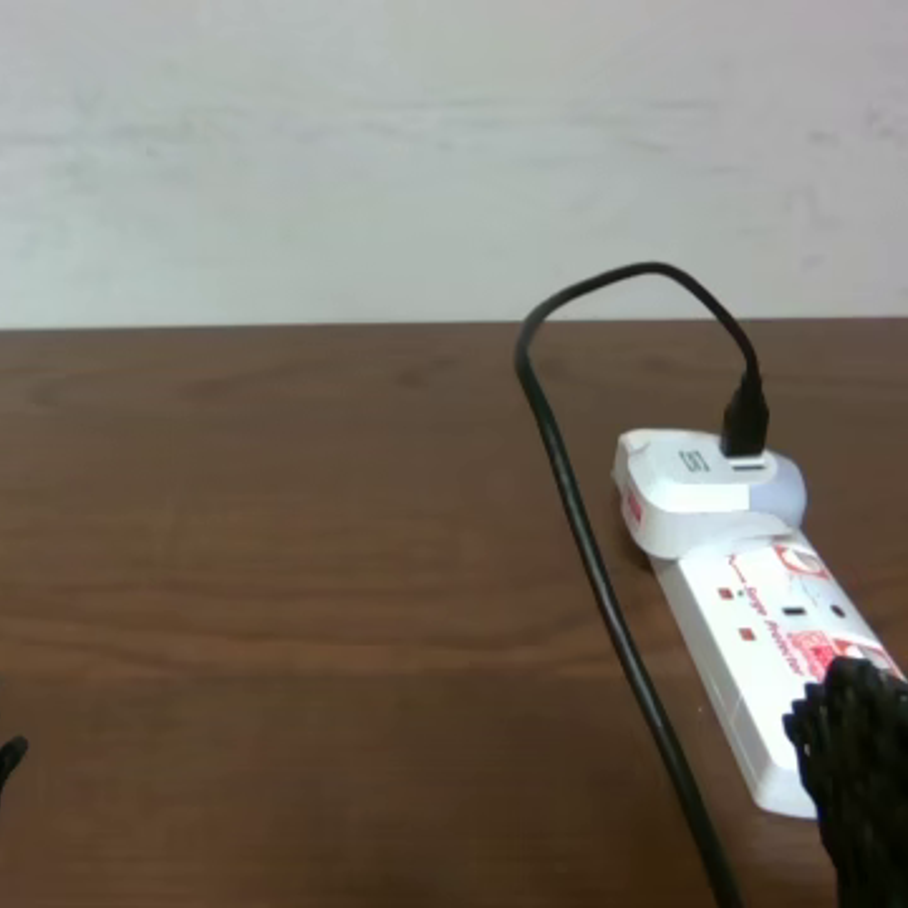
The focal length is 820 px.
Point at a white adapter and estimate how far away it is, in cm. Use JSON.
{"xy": [768, 616], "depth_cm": 30.5}
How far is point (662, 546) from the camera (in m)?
0.336
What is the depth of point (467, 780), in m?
0.278
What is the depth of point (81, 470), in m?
0.458
